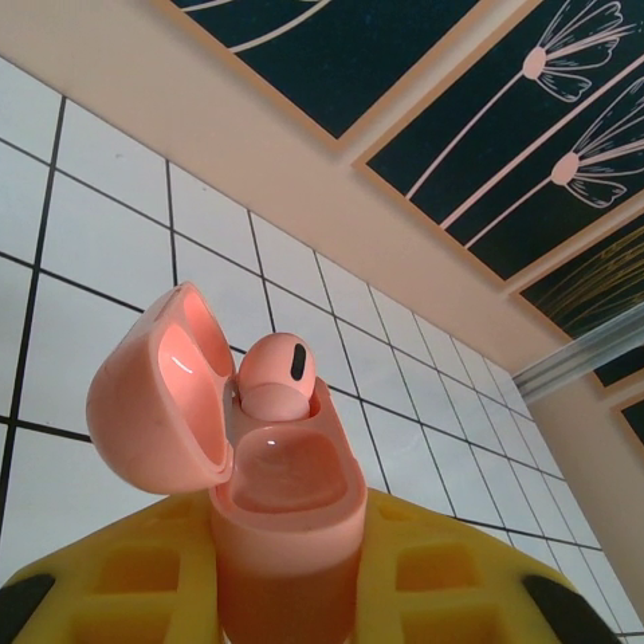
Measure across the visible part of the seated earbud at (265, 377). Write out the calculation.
Actual size ~ 1.4 cm
Edges: (238, 377), (314, 377)
Apparent size = 314 - 238 = 76 px
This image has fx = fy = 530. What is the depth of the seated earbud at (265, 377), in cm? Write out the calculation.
Distance = focal length * actual size / apparent size = 530 * 1.4 / 76 = 9.8 cm
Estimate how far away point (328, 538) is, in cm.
6.3
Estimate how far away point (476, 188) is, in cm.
57.9
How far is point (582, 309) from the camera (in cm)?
80.1
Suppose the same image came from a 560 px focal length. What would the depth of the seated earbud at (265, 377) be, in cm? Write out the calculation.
Distance = focal length * actual size / apparent size = 560 * 1.4 / 76 = 10.3 cm
